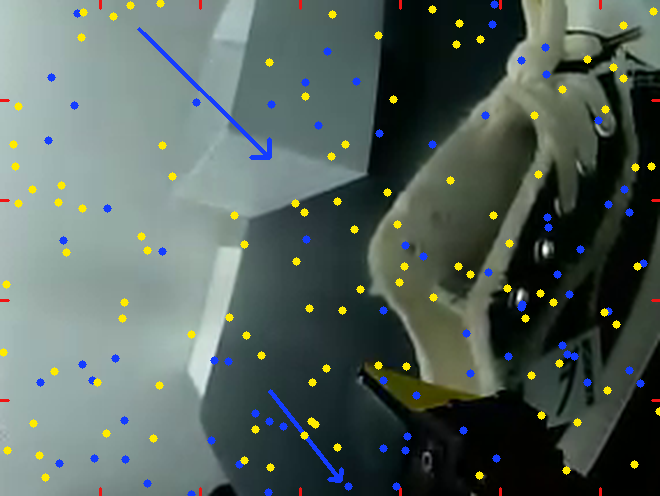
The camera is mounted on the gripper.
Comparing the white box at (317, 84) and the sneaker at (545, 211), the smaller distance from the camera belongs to the sneaker.
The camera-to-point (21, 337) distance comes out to 1.4 metres.
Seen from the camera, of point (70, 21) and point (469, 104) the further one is point (70, 21).
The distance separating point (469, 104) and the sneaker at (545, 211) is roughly 0.2 metres.
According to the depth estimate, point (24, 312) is 1.4 metres from the camera.
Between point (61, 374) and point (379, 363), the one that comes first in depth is point (379, 363).
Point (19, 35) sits 1.3 metres from the camera.
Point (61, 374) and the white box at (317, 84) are 1.5 metres apart.
